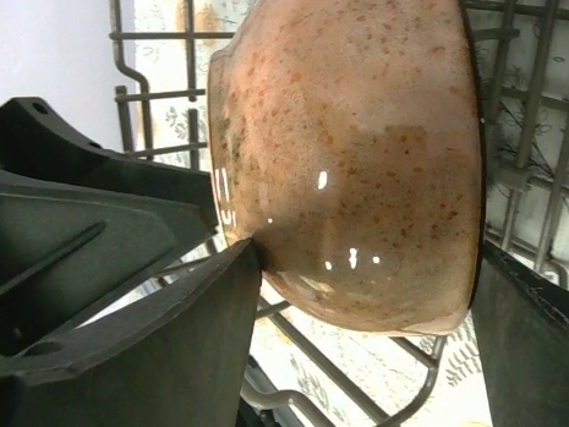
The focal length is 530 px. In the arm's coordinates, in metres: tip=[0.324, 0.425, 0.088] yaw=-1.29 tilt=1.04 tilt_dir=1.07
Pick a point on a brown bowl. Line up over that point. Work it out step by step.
Brown bowl: at (346, 131)
Where the gripper would land: (361, 250)
Error right in the image ≈ 0.015 m, ignoring height (the point only appears left of the landing spot because of the viewpoint)
Error up in the image ≈ 0.036 m
Image right, in the arm's axes = (cos(yaw), sin(yaw)) = (cos(-1.29), sin(-1.29)) = (0.277, -0.961)
Image up, in the arm's axes = (-sin(yaw), cos(yaw)) = (0.961, 0.277)
Move = error right × image right + error up × image up = 0.015 × (0.277, -0.961) + 0.036 × (0.961, 0.277) = (0.039, -0.004) m
Goal = tip + move = (0.324, 0.425) + (0.039, -0.004) = (0.363, 0.421) m
Length of the move = √(0.039² + (-0.004)²) = 0.039 m
Already lined up (within 0.02 m)? 0.039 ≥ 0.02, so no
